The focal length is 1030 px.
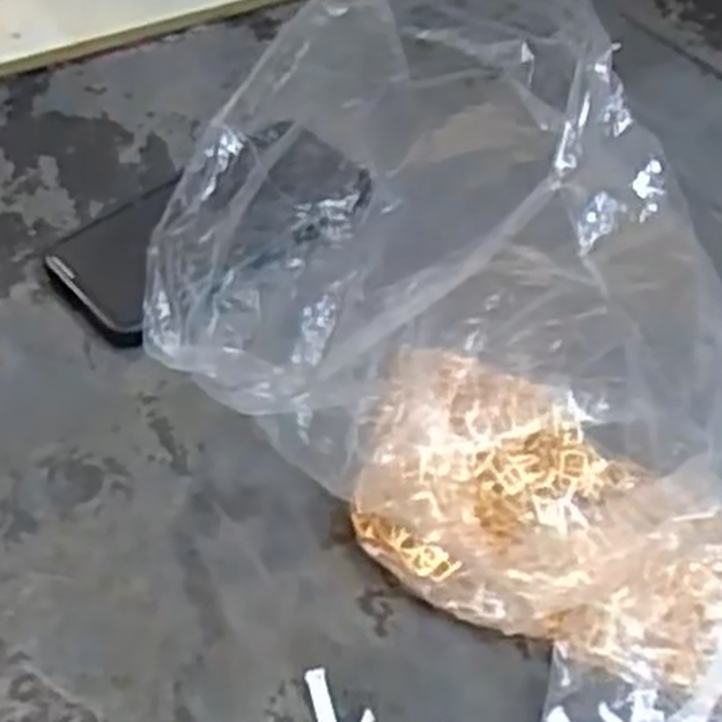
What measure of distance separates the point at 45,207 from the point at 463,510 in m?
0.28

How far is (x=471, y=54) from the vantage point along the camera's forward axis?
31.3 centimetres

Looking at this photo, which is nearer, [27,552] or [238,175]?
[238,175]

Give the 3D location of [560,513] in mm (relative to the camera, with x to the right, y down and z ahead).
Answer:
(81, 60, 441)

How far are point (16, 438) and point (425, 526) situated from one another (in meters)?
0.18

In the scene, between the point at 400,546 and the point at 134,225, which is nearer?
the point at 400,546

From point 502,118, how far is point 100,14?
0.42 m

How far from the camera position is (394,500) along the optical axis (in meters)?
0.42

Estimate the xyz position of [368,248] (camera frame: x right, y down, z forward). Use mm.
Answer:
(2, -42, 372)

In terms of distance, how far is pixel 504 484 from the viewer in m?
0.44

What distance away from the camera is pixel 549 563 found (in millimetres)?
419

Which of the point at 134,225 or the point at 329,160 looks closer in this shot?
the point at 329,160

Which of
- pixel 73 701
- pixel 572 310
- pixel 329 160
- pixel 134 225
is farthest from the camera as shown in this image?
pixel 134 225

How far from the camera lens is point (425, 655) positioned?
40.7 cm

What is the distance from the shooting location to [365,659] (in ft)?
1.33

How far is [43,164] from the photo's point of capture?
573mm

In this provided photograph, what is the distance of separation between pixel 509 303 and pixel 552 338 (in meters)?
0.02

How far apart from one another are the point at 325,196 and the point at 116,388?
0.17m

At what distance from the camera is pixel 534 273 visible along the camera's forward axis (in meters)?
0.27

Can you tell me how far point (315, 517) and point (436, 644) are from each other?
0.222 ft

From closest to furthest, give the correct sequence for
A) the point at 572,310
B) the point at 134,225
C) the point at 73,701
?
1. the point at 572,310
2. the point at 73,701
3. the point at 134,225

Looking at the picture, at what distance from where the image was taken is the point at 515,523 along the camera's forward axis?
1.413 ft

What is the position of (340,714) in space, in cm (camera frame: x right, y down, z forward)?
(-0.8, 12.2, 39.0)
